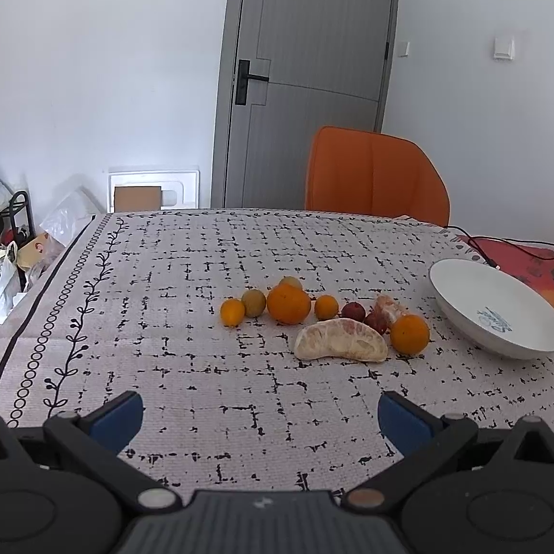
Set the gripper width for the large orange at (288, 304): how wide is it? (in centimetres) About 4.2 centimetres.
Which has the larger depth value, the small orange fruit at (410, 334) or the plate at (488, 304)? The plate.
